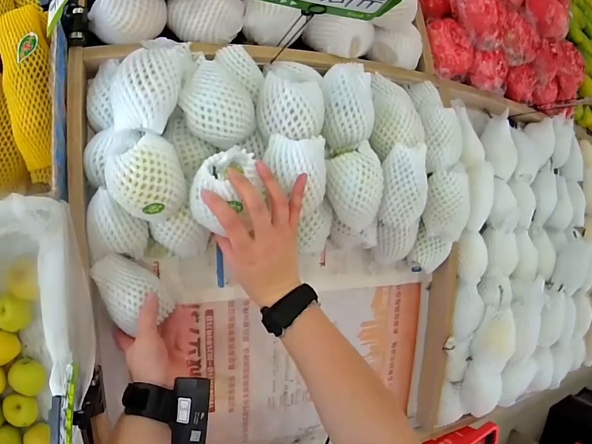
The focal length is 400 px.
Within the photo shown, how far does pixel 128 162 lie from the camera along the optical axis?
1.166 ft

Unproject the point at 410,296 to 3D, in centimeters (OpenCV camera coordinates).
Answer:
(20.2, 12.1, 65.7)

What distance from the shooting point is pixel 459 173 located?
53.8 cm

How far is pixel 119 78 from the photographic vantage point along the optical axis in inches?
14.01

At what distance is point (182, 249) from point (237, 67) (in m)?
0.234

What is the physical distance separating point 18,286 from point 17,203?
0.181 m

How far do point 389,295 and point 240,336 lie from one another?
25.3 centimetres

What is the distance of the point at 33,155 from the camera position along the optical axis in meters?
0.386

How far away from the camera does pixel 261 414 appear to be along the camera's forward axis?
0.553 meters

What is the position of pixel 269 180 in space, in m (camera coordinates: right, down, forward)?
(-0.026, -0.042, 0.404)

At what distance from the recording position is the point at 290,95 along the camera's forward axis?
419 mm

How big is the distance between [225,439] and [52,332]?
319mm

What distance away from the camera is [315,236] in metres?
0.505

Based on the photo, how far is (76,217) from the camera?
396 mm

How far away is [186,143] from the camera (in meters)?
0.436

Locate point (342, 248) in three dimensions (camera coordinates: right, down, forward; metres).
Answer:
(0.069, 0.038, 0.584)
